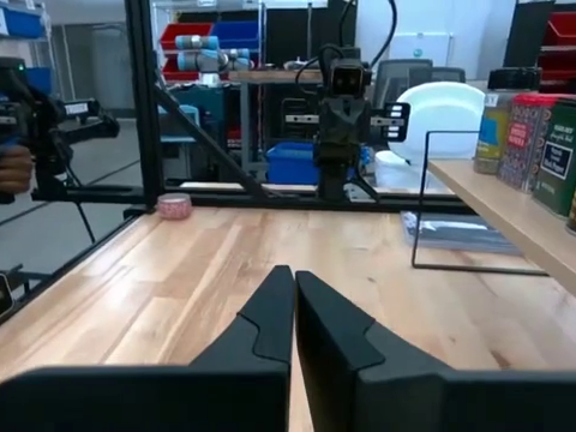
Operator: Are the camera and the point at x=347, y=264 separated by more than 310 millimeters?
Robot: Yes.
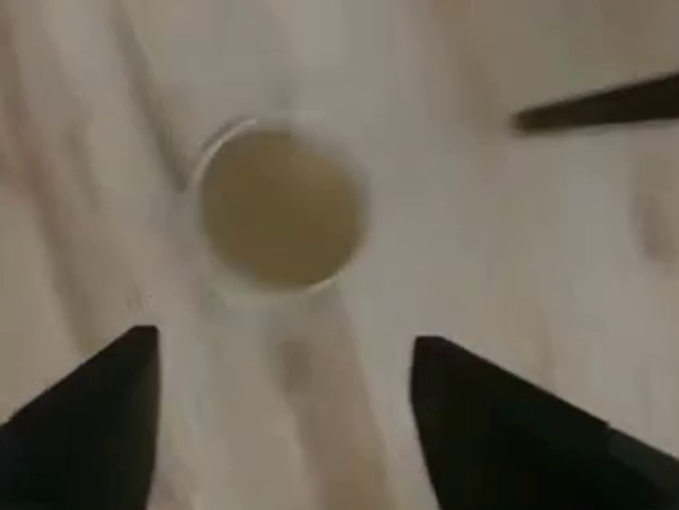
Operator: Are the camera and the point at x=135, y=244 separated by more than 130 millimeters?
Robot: Yes.
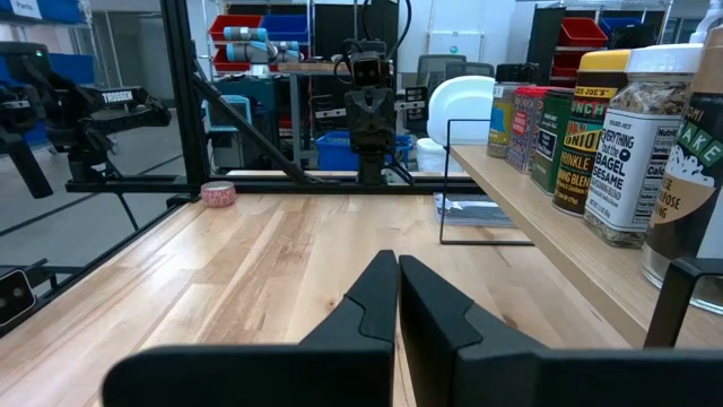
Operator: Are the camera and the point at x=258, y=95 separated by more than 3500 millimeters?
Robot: No.
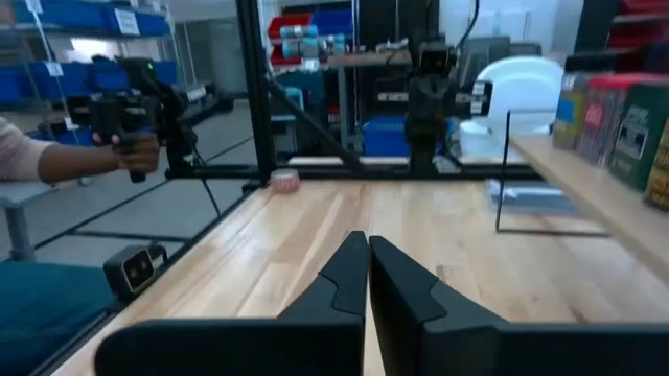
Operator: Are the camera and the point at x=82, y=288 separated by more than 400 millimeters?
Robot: Yes.
